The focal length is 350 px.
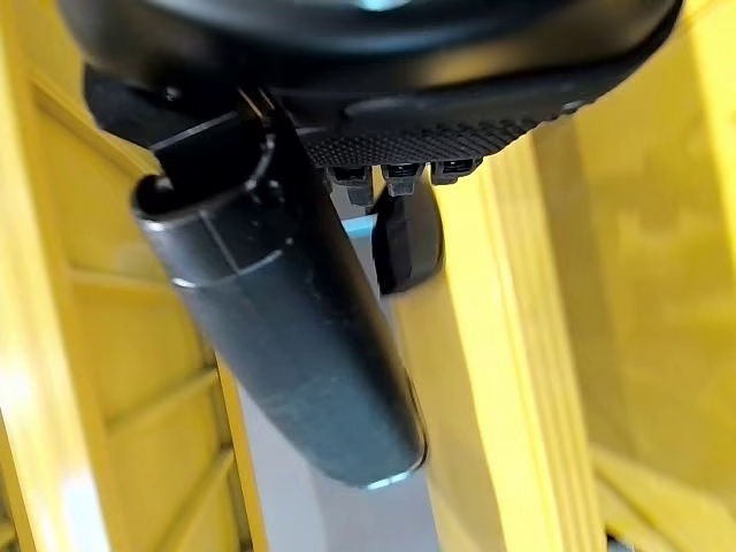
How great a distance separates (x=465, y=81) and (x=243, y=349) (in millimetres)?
64

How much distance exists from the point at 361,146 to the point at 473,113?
0.025m

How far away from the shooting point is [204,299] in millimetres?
61

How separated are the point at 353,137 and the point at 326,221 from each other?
0.070ft

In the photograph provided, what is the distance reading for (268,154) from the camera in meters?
0.057

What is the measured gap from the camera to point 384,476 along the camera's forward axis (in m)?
0.100

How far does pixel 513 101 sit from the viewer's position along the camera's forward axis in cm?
6.7

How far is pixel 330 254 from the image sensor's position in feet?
0.235

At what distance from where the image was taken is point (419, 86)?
0.063 m

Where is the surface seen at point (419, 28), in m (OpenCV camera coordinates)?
(0.008, -0.039, 0.053)

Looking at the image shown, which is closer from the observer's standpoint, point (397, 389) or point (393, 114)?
point (393, 114)

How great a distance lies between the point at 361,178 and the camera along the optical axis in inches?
4.39

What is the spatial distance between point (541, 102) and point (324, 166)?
4.9 centimetres

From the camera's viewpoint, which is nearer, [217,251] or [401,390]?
[217,251]

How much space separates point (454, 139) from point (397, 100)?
0.021 metres

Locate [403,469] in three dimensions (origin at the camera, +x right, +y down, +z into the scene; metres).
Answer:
(0.011, 0.053, 0.102)

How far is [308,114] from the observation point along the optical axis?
0.067 metres

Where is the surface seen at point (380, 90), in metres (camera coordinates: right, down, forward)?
(0.003, -0.035, 0.063)

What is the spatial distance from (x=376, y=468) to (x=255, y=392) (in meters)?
0.042

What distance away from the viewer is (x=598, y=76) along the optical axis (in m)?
0.060
